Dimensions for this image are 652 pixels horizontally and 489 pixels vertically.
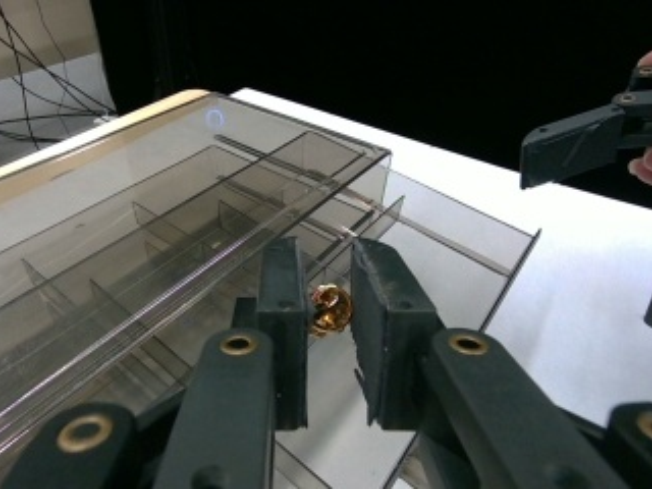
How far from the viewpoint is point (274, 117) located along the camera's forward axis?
26.8cm

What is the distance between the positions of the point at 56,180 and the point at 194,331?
129mm

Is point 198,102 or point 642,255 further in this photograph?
point 642,255

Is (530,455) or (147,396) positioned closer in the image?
(530,455)

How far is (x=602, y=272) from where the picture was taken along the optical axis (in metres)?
0.34

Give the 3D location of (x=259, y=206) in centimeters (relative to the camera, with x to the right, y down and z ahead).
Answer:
(-3.3, -1.8, 21.4)

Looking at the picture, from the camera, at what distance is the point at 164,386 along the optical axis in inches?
6.31

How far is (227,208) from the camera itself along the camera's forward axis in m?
0.21

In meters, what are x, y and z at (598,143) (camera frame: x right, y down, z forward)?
(0.111, -0.041, 0.190)

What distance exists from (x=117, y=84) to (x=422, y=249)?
139.9 centimetres

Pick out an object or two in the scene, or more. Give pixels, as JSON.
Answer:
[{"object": "small gold trinket", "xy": [331, 308]}]

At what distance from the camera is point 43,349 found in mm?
136

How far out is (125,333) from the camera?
5.47 inches

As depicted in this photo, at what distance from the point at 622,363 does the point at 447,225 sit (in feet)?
0.49

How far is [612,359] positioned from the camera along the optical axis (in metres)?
0.28

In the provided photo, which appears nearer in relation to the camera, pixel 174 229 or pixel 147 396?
pixel 147 396

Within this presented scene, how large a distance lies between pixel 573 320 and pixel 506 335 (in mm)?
51

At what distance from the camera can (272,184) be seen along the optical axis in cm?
22.7
